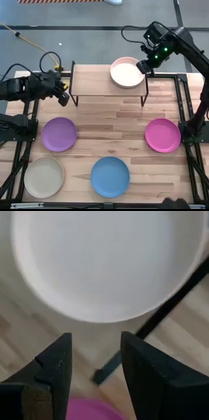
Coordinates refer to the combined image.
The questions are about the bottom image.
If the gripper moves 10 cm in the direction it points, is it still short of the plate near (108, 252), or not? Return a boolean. true
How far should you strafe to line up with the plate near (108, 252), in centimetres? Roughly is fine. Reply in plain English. I need to move sideways to line up with the plate near (108, 252), and the move is 2 cm right.
